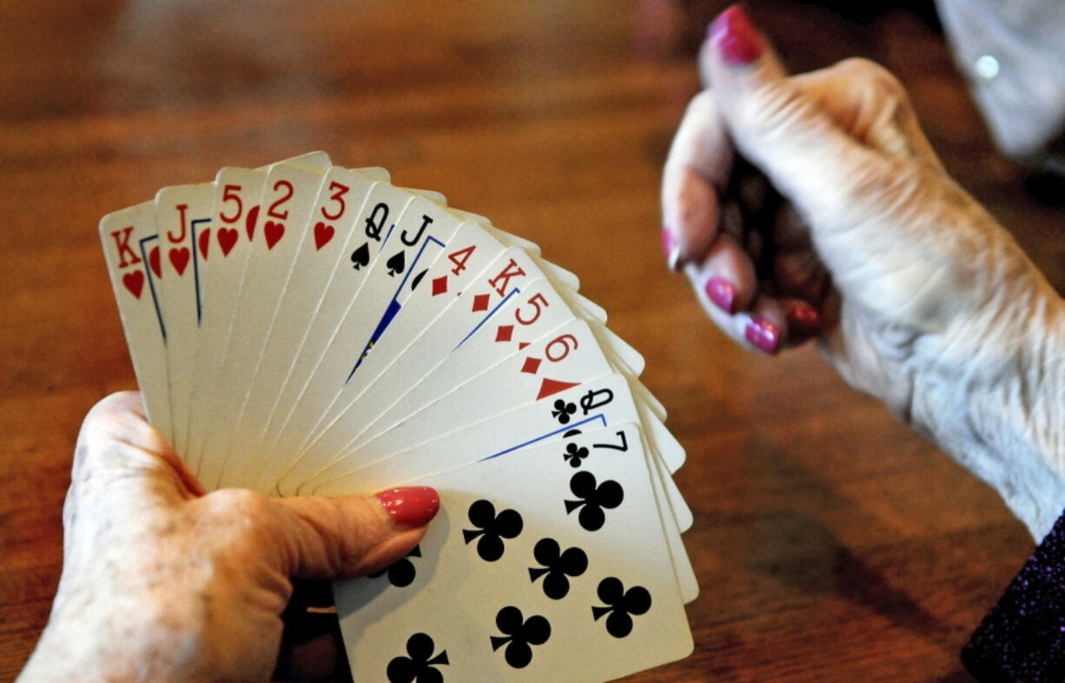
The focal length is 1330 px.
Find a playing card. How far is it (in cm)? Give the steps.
Pixel: (519, 437)
Opposite edges: (300, 488), (660, 456)
Size in the image = √((660 - 300)² + (488 - 456)²) = 361 px
Real size ≈ 8.9 cm
Depth = focal length · real size / size in the image = 1330 · 8.9 / 361 = 32.8 cm
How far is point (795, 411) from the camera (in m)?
0.422
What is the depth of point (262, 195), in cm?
31.9
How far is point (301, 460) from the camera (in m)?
0.319
